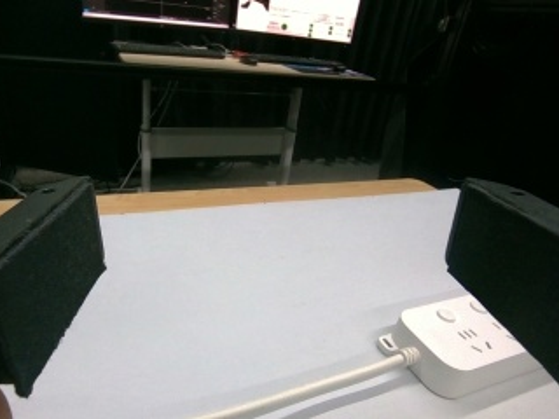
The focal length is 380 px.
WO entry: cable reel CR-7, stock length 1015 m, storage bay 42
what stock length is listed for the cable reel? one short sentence The listed stock length is 1015 m.
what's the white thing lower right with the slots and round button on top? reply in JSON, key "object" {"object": "power strip"}
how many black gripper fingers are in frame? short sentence There are two black gripper fingers in frame.
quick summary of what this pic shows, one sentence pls Two black gripper fingers frame a pale tabletop with a white power strip and its cord at lower right, and a desk with lit monitors stands in the dark background.
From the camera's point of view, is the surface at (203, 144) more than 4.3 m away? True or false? false
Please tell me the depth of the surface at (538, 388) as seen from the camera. 0.322 m
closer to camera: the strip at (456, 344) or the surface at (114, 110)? the strip at (456, 344)
